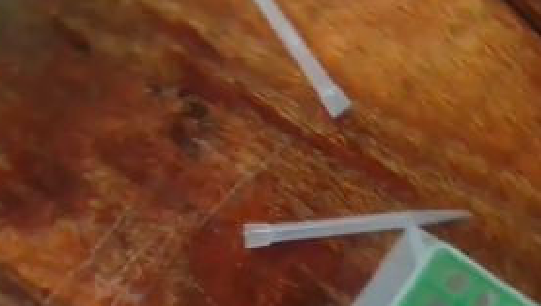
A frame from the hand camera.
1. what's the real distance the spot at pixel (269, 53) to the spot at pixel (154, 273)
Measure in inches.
6.4 inches
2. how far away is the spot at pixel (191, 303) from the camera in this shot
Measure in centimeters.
57.9 centimeters
